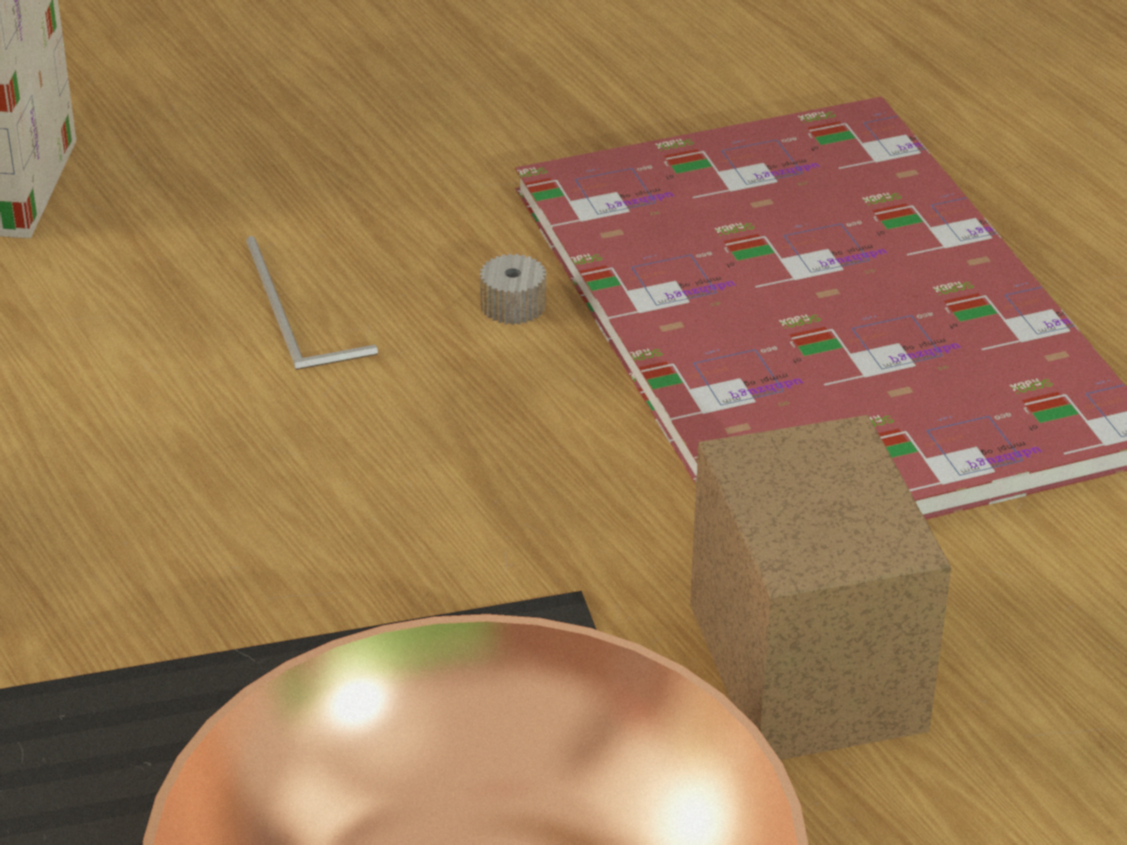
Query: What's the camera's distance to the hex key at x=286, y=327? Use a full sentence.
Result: The z-distance from the camera to the hex key at x=286, y=327 is 981 millimetres.
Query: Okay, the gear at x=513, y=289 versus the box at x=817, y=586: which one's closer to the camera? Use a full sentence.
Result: Between the gear at x=513, y=289 and the box at x=817, y=586, the one closer to the camera is the box.
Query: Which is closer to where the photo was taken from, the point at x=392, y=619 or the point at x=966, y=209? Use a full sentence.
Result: Comparing how far the point at x=392, y=619 and the point at x=966, y=209 are from the camera, the nearer is the point at x=392, y=619.
